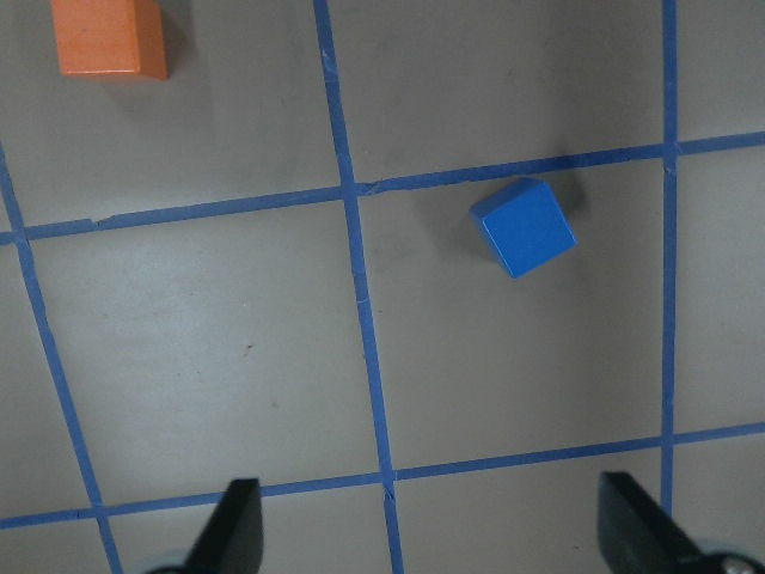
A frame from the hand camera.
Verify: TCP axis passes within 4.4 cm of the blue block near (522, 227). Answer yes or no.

No

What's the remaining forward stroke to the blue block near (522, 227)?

21.5 cm

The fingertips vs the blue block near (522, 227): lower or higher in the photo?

Lower

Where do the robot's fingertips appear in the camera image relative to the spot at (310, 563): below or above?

Above

